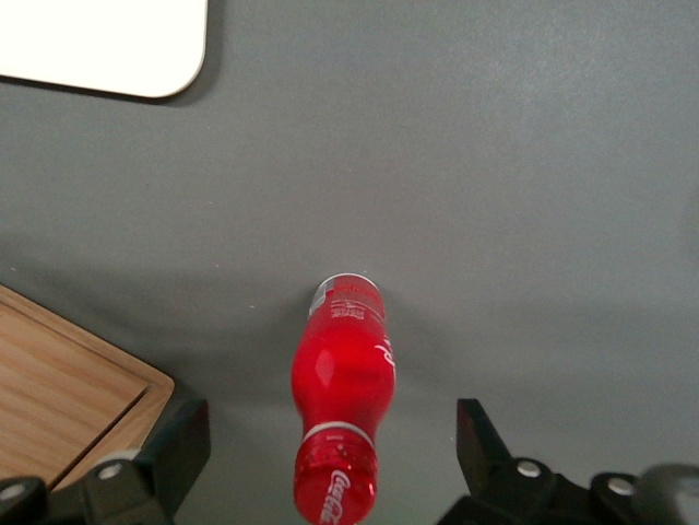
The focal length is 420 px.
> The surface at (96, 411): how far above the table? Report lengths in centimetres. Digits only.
6.7
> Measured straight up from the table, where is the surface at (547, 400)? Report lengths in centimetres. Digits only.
0.0
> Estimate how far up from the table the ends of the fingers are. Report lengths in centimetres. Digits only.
15.8
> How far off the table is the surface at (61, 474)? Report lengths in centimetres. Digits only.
11.4
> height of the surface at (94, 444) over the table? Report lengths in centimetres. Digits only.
8.8
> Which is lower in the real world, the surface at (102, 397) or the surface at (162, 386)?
surface at (162, 386)
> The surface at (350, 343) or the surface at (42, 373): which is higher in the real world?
surface at (350, 343)
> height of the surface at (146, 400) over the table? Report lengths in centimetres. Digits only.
3.6
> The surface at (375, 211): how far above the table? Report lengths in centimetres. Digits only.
0.0
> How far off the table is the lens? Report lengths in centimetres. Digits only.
29.7
